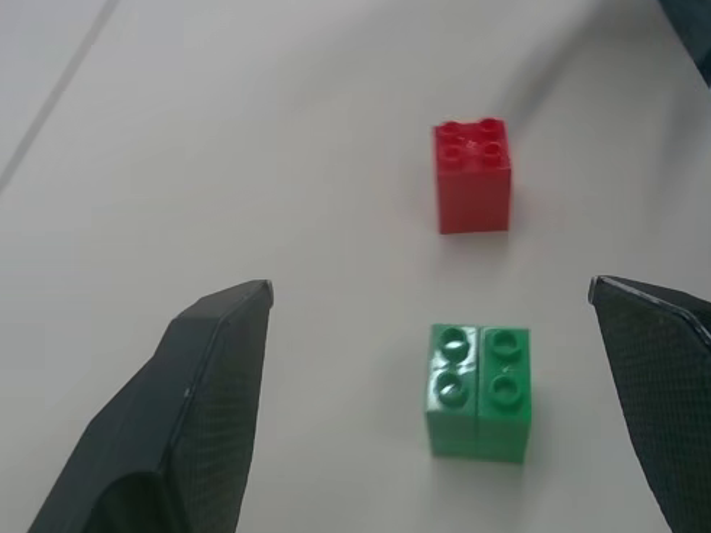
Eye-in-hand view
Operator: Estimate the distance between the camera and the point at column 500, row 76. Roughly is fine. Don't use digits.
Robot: Twelve inches
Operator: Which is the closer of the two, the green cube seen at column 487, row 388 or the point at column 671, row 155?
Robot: The green cube seen at column 487, row 388
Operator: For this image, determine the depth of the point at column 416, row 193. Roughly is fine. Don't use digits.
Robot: Eleven inches
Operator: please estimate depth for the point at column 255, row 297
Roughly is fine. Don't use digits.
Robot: Four inches
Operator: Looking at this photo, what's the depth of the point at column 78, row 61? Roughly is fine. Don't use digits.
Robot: Sixteen inches
